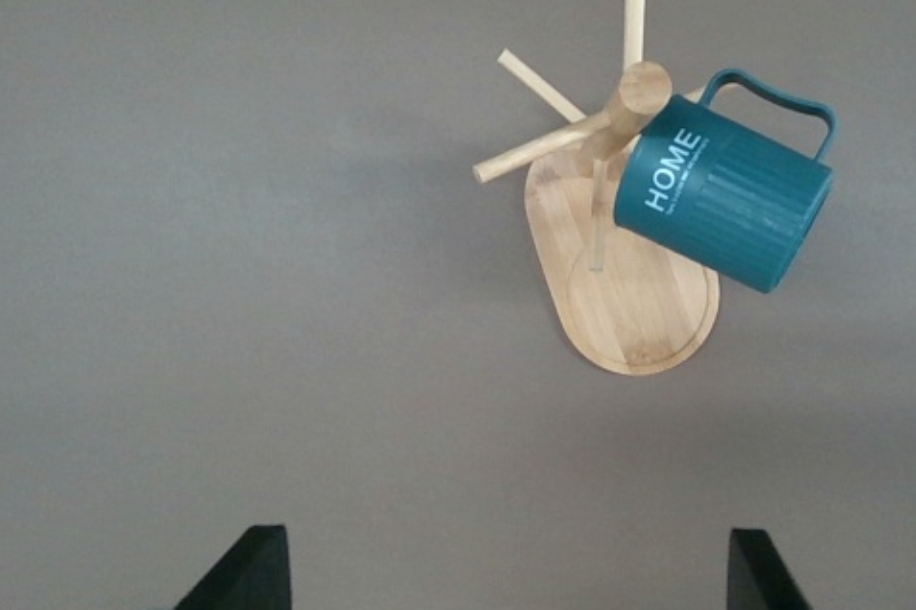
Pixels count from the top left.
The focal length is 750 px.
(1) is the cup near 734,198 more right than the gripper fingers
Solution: Yes
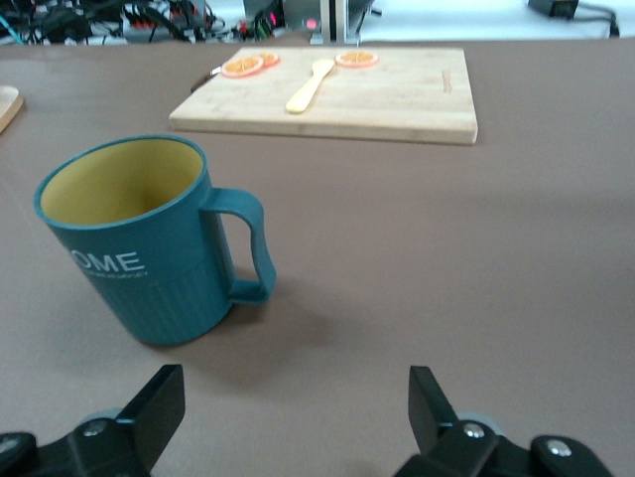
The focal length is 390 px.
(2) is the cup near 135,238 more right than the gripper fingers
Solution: No
